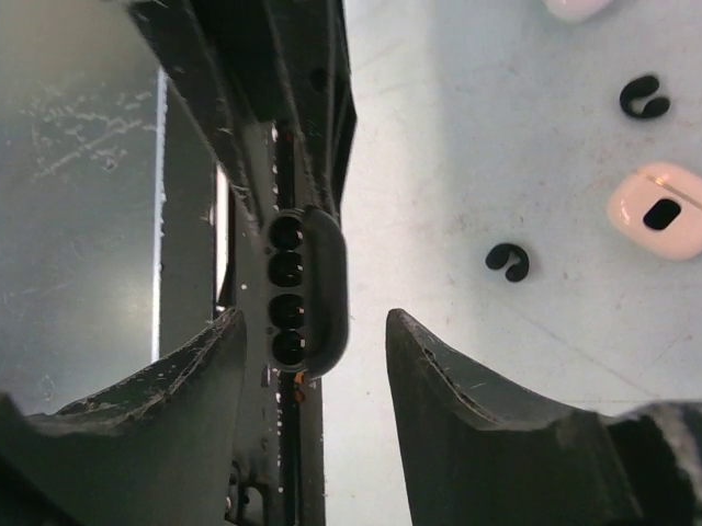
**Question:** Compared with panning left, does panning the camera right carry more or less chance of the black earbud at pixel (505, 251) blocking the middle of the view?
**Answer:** more

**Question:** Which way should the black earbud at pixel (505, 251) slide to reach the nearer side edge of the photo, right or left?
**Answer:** right

